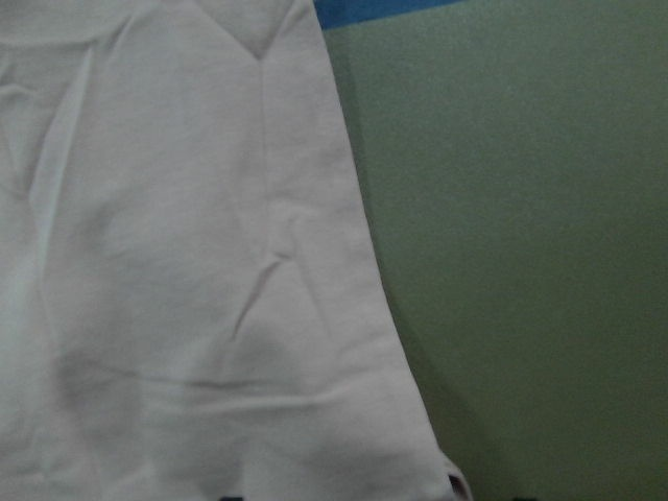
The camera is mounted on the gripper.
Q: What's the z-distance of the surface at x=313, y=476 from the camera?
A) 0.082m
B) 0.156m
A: B
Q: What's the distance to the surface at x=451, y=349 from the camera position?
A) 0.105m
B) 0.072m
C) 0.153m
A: C
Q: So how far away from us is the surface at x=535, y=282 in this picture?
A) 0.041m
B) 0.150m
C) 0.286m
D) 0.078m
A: B
